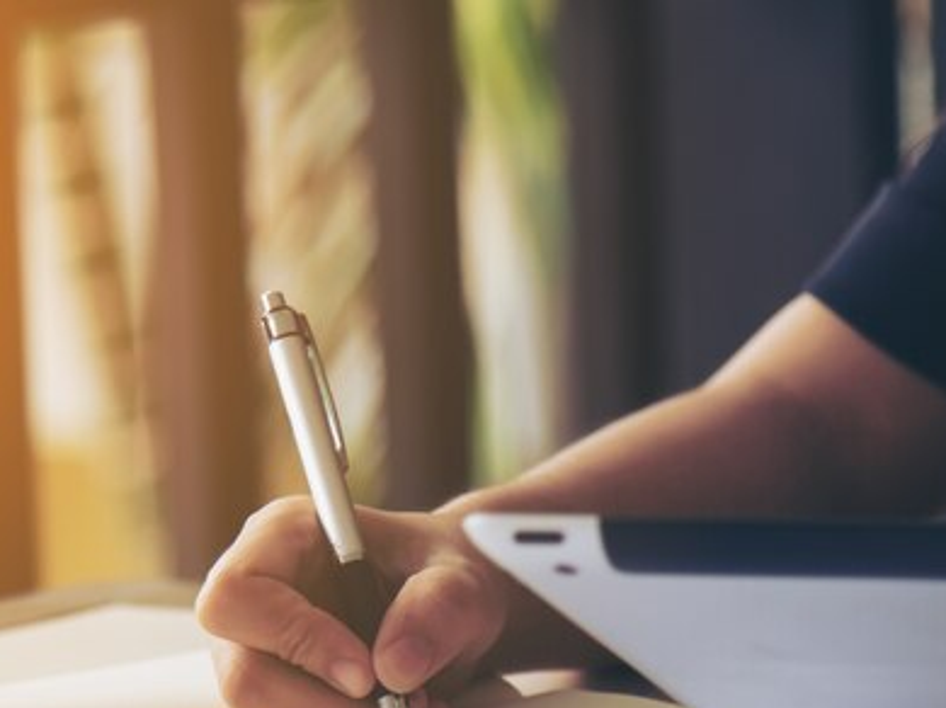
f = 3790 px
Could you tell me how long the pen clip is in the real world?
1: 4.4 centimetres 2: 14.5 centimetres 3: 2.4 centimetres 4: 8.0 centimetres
1
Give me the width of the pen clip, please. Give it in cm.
0.5 centimetres
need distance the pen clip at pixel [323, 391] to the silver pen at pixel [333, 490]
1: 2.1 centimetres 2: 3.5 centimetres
2
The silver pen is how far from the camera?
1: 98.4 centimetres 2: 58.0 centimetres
1
